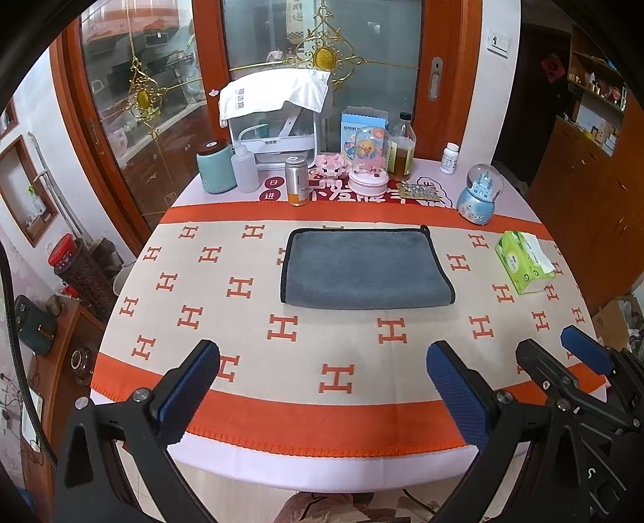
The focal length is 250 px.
Query: I'd like the distance from the camera to the green tissue pack at 523,262. Answer in inches. Reply in plain English.
Result: The picture puts the green tissue pack at 523,262 at a depth of 15.2in.
Query: Can you tell if the grey towel at 364,270 is more than 42in away from the camera?
Result: nope
Query: Need depth of the orange-and-cream table cloth at 250,334 from the camera. Answer in inches. Reply in plain English.
Result: The orange-and-cream table cloth at 250,334 lies at roughly 15.0in from the camera.
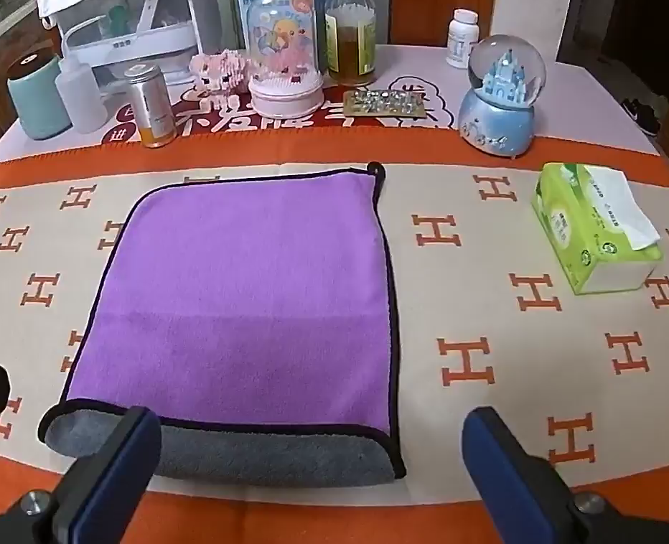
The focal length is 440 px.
Query: I'd like the distance from the camera to the silver can at 148,105. Answer in inches. Reply in plain English.
Result: The picture puts the silver can at 148,105 at a depth of 20.1in.
Query: Can you tell if the surface at 30,0 is more than 29in away from the camera?
Result: yep
Query: Need depth of the green tissue pack at 592,228 from the camera. Answer in inches. Reply in plain English.
Result: The green tissue pack at 592,228 lies at roughly 14.7in from the camera.
